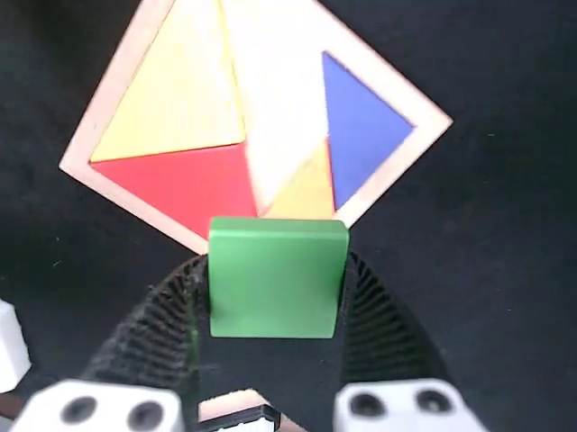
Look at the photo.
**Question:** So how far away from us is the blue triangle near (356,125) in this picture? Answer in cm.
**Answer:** 16.9 centimeters

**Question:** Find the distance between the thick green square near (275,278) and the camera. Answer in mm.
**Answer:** 119 millimeters

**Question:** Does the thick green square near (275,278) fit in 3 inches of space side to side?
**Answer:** Yes

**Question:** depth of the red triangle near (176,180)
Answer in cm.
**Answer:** 18.4 centimeters

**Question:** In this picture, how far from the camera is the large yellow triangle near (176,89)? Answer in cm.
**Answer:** 16.5 centimeters

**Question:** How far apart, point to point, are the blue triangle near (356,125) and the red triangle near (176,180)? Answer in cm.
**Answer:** 8.3 centimeters

